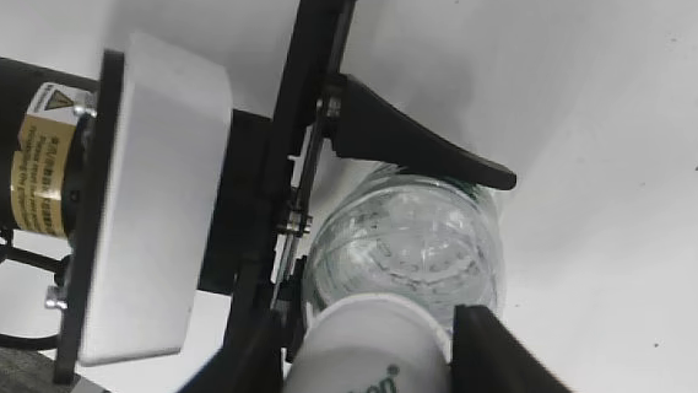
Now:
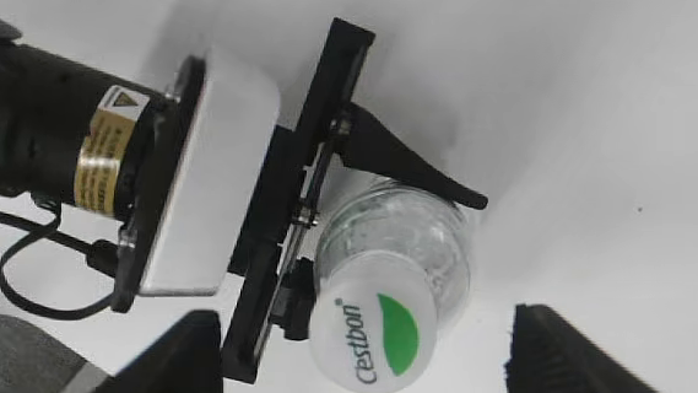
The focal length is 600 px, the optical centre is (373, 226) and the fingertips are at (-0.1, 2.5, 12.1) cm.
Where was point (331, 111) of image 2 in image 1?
[316, 86]
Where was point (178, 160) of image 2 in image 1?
[103, 198]
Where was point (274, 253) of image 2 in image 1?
[263, 268]
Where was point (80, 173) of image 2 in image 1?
[16, 196]
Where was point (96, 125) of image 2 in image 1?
[26, 137]
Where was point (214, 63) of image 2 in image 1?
[133, 59]
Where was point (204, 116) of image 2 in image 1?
[126, 136]
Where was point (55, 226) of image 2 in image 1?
[12, 246]
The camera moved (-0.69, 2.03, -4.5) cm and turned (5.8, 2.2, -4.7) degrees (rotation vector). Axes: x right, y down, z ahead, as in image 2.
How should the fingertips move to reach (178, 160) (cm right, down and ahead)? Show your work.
Match in image 1: (103, 198)
Lens distortion: small
Corrected for the turn = (103, 198) rotated by (-5.8, -2.2, 4.7) degrees = (76, 235)
Shift in x = 76 - 178 = -102 px
Pixels from centre = 76 - 373 = -297 px
Depth = (focal length * move right - pixels from centre * move ahead) / shift = (600 * (-0.69) - (-297) * (-4.5)) / (-102) = (-414 - 1336.5) / (-102) = -1750.5 / (-102) = 17.2 cm
Right of the camera = (x - centre x) * depth / focal length = (178 - 373) * 17.2 / 600 = -5.6 cm
Down from the camera = (y - centre y) * depth / focal length = (160 - 226) * 17.2 / 600 = -1.9 cm
From the fingertips = (right, down, depth) - fingertips = (-5.6, -1.9, 17.2) - (-0.1, 2.5, 12.1) = (-5.5, -4.4, 5.1) cm
If I closed now, would that point be between the fingertips? no
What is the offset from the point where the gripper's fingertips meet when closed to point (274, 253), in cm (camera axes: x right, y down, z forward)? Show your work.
Match in image 1: (263, 268)
Lens distortion: small
Corrected for the turn = (263, 268) rotated by (-5.8, -2.2, 4.7) degrees = (232, 320)
Shift in y = 320 - 253 = 67 px
Pixels from centre = 320 - 226 = 94 px
Depth = (focal length * move down - pixels from centre * move ahead) / shift = (600 * 2.03 - 94 * (-4.5)) / 67 = (1218 - (-423)) / 67 = 1641 / 67 = 24.5 cm
Right of the camera = (x - centre x) * depth / focal length = (274 - 373) * 24.5 / 600 = -4.0 cm
Down from the camera = (y - centre y) * depth / focal length = (253 - 226) * 24.5 / 600 = 1.1 cm
From the fingertips = (right, down, depth) - fingertips = (-4.0, 1.1, 24.5) - (-0.1, 2.5, 12.1) = (-3.9, -1.4, 12.4) cm
If I closed now, would that point be between the fingertips? no
